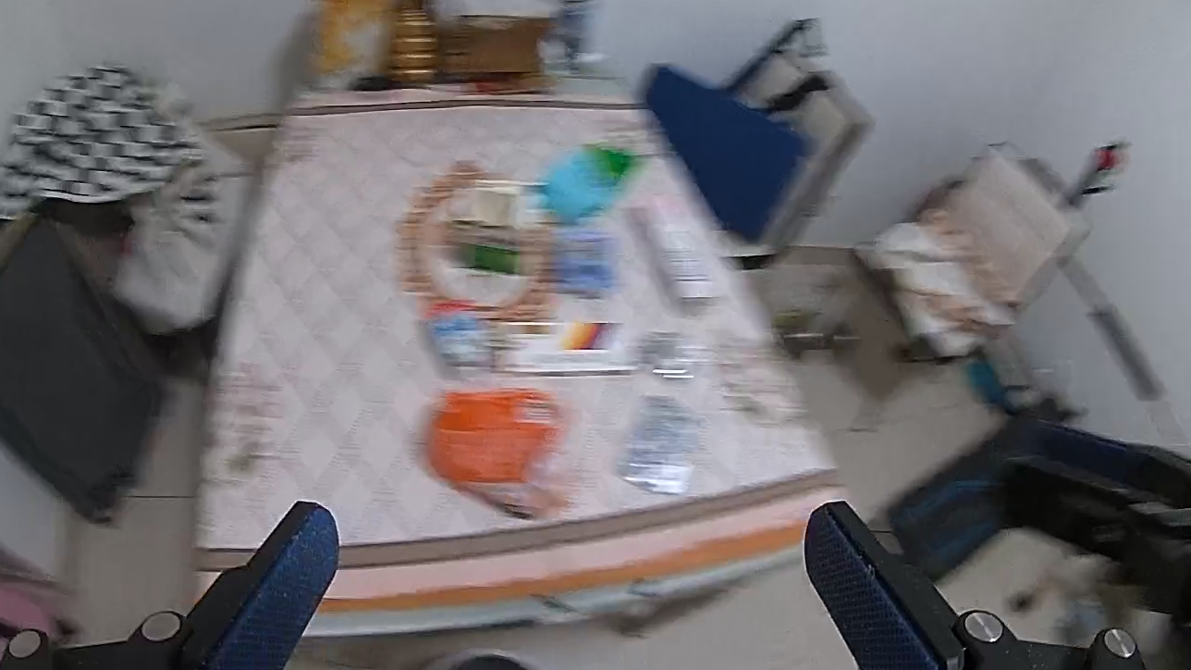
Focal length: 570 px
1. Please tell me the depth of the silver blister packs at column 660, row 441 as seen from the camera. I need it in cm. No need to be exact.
60 centimetres.
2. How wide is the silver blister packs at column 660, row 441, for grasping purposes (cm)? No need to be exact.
8 centimetres.
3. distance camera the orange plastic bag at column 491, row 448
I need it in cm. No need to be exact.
50 centimetres.
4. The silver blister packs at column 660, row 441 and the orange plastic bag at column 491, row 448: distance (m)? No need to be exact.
0.19 metres.
